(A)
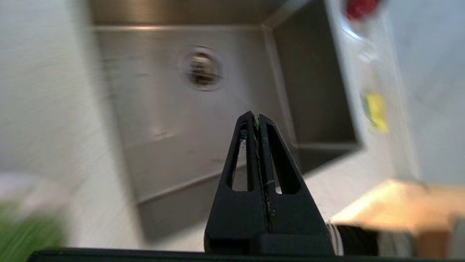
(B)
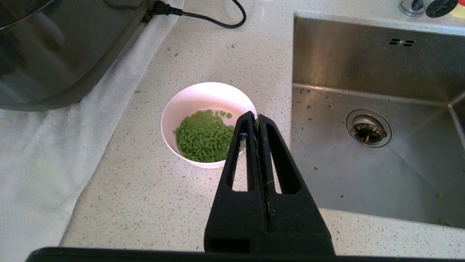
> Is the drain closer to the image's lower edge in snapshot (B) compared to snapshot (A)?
yes
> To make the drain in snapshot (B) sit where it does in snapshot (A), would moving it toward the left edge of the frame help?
yes
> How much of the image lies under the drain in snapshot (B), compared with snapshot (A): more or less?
less
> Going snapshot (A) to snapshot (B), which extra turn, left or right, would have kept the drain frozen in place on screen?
right
